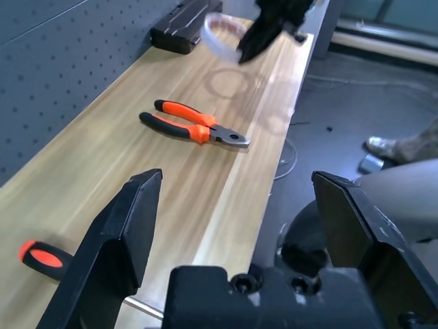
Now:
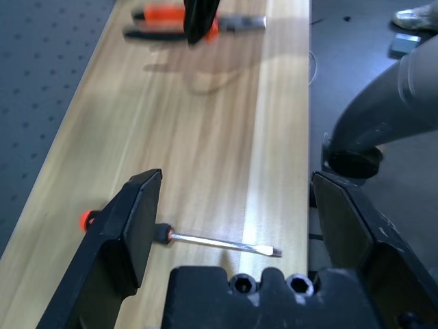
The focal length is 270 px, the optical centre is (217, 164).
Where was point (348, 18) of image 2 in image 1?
[331, 129]
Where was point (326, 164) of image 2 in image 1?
[279, 252]
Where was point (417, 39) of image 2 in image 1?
[382, 164]
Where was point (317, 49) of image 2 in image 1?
[299, 145]
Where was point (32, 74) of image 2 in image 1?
[35, 99]
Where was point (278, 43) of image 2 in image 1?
[258, 140]
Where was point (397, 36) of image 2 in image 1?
[366, 157]
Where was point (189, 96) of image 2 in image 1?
[168, 160]
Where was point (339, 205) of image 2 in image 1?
on the gripper
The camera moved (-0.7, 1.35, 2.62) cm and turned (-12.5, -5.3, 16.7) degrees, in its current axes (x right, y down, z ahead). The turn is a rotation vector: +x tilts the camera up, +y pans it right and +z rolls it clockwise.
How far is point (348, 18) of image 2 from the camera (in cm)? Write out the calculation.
Same point in image 1: (331, 129)
Lens distortion: small
Without the rotation = (331, 129) rotated by (12.5, 5.3, -16.7) degrees = (345, 24)
Parallax in y = 24 - 18 = 6 px, too small to triangulate
Depth by eye ≈ 109.9 cm
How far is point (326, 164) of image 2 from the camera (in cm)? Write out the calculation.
Same point in image 1: (279, 252)
Lens distortion: small
Without the rotation = (279, 252) rotated by (12.5, 5.3, -16.7) degrees = (317, 168)
Parallax in x = 317 - 326 = -9 px, too small to triangulate
Depth by eye ≈ 54.4 cm
